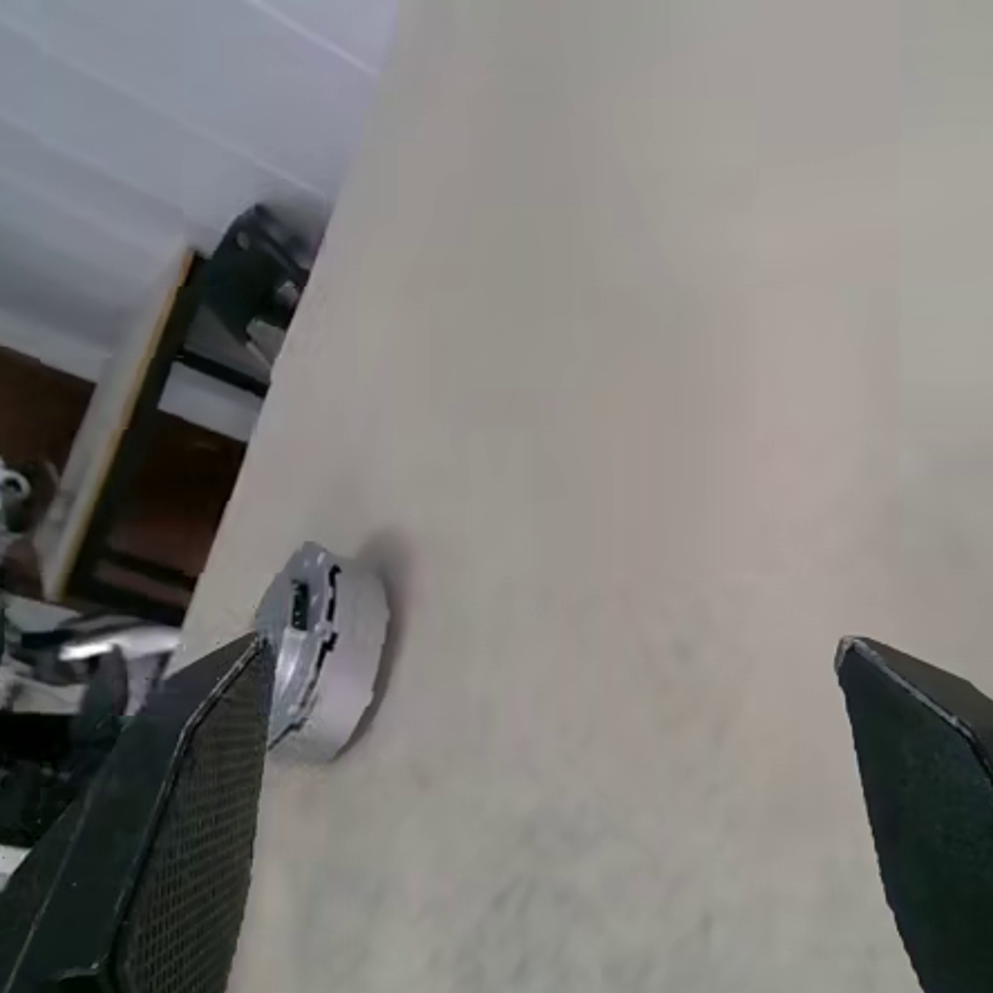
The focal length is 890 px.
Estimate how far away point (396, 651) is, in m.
0.33
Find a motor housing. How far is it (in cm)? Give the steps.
Location: (347, 647)
Opposite edges: (293, 759), (336, 555)
Size in the image = √((336 − 293)² + (759 − 555)²) = 208 px
Real size ≈ 8.0 cm
Depth = focal length × real size / size in the image = 890 × 8.0 / 208 = 34.2 cm
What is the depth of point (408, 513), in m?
0.36
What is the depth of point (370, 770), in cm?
31.5
